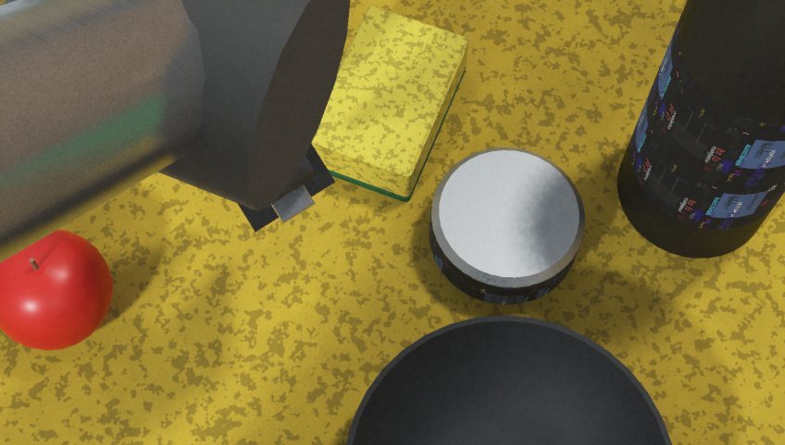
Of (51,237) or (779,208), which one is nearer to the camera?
(51,237)

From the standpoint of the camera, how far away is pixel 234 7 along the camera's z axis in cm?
33.7

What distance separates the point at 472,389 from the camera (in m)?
0.647

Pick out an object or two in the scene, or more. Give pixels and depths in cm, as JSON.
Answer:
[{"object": "sponge", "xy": [390, 102], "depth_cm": 69.5}]

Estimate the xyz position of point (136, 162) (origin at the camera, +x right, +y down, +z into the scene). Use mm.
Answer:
(-66, -15, 314)

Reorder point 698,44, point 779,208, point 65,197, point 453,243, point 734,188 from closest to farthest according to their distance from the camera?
point 65,197, point 698,44, point 734,188, point 453,243, point 779,208

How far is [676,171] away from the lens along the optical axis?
0.627 meters

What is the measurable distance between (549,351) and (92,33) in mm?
384

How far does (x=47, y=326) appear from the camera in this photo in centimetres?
62.3

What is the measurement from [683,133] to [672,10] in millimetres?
195

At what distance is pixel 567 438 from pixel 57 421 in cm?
27.1

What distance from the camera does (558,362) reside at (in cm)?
63.7

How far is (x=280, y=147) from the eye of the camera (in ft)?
1.206

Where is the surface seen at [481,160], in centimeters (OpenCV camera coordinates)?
(5.0, -3.4, 68.1)

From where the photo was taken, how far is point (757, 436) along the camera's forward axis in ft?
2.146

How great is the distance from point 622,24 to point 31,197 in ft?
1.803

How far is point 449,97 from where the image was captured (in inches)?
28.23

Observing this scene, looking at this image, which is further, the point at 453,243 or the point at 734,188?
the point at 453,243
